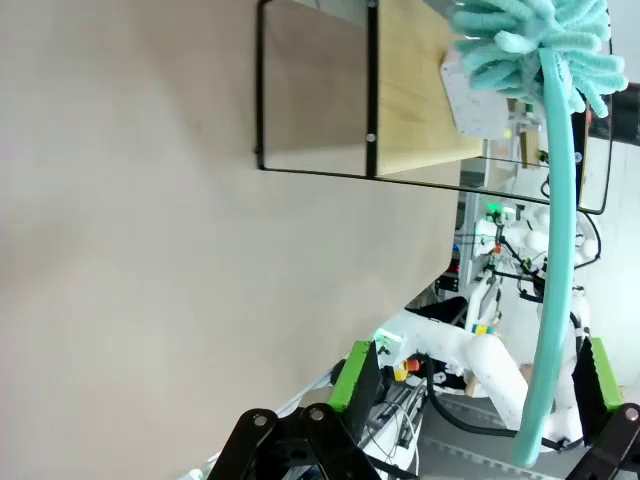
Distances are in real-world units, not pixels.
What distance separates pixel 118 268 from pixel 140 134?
0.409 ft

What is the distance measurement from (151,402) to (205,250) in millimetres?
189

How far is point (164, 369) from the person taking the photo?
0.368 metres

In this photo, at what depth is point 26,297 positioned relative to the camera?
204 millimetres

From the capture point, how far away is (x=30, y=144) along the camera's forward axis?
0.616 ft

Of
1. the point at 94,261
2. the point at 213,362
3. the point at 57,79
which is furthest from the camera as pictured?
the point at 213,362

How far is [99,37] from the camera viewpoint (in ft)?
0.698

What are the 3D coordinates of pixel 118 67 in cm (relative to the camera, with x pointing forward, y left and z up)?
(24.2, 17.8, 16.3)

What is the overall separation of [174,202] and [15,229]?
177mm

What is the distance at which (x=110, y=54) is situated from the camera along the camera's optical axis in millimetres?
230

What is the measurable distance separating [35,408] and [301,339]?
50.8 cm

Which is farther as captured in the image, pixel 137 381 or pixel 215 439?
pixel 215 439

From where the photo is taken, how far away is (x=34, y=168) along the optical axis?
0.196 metres

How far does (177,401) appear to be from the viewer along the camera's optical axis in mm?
392

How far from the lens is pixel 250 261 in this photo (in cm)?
50.5

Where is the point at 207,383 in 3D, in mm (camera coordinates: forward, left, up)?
(447, 161, -168)

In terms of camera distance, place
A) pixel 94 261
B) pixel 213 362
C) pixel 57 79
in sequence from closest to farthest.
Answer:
pixel 57 79 < pixel 94 261 < pixel 213 362

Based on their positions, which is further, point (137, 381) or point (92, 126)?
point (137, 381)

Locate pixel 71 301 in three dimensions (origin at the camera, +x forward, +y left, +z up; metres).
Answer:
(0.247, 0.213, -0.036)

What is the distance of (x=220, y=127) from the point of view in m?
0.389

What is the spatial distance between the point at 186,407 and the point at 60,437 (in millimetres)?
190

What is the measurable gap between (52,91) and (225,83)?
218 millimetres

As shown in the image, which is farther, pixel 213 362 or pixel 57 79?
pixel 213 362
